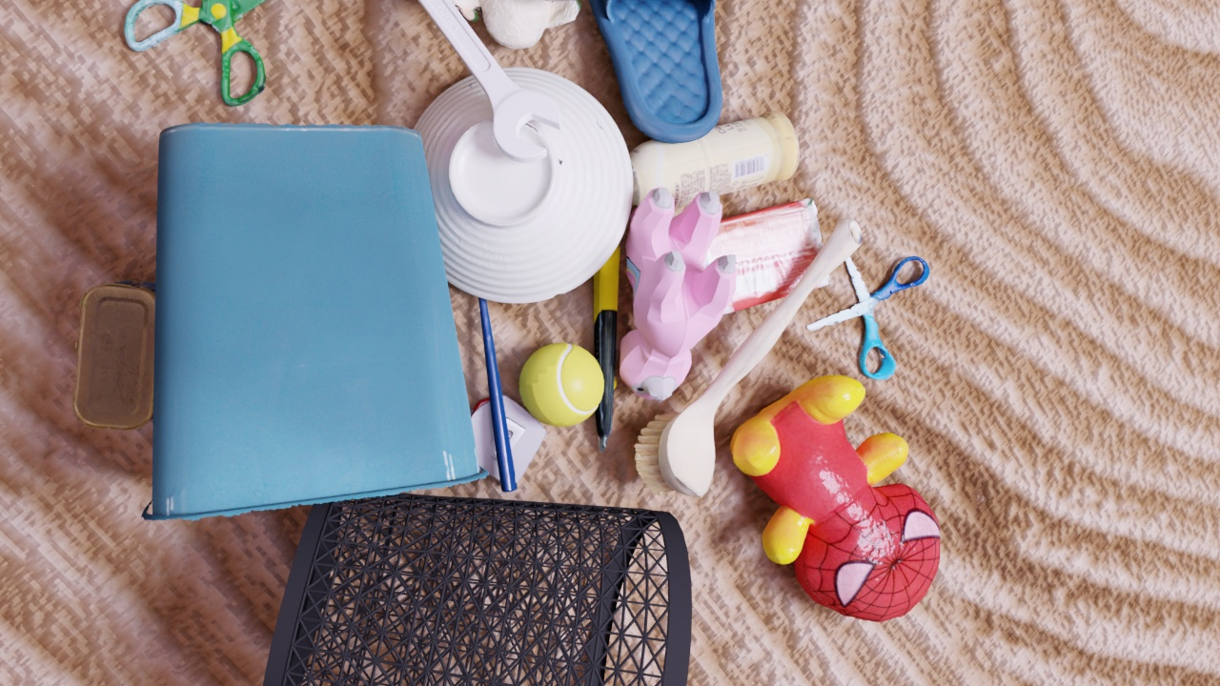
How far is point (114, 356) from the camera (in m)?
0.567
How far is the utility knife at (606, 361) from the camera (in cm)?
70.4
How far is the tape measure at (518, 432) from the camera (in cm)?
68.9
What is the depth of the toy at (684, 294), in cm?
67.4
